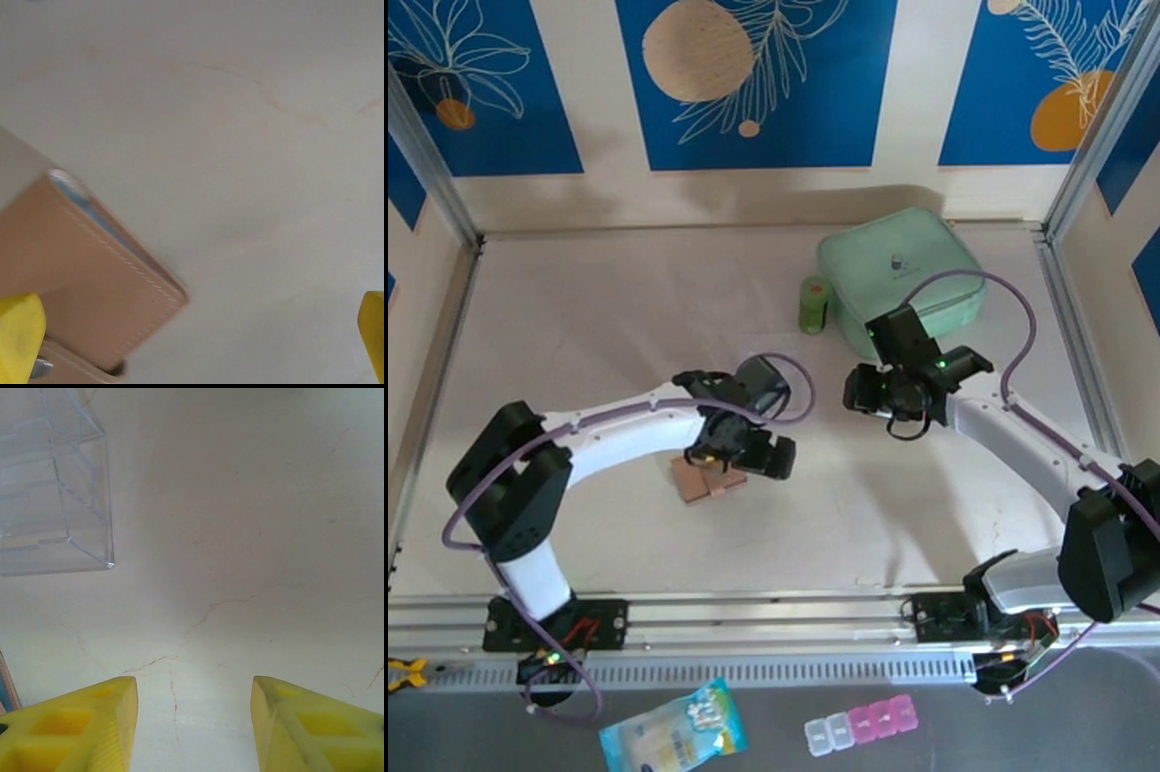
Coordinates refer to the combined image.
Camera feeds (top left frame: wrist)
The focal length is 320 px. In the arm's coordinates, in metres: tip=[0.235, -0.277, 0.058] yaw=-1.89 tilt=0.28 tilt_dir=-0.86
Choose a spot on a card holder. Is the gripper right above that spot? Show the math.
Card holder: pixel (75, 272)
Going straight down, the gripper lands at: (185, 253)
Offset right in the picture ~ -0.041 m
Offset up in the picture ~ 0.003 m
Picture right, in the arm's axes = (cos(yaw), sin(yaw)) = (cos(-1.89), sin(-1.89)) = (-0.314, -0.949)
Picture up, in the arm's axes = (-sin(yaw), cos(yaw)) = (0.949, -0.314)
Move = offset right * picture right + offset up * picture up = -0.041 * (-0.314, -0.949) + 0.003 * (0.949, -0.314) = (0.016, 0.038) m
Goal = tip + move = (0.235, -0.277) + (0.016, 0.038) = (0.251, -0.239) m
Distance to move = sqrt(0.016**2 + 0.038**2) = 0.041 m
Lined up (within 0.02 m)? 0.041 >= 0.02, so no
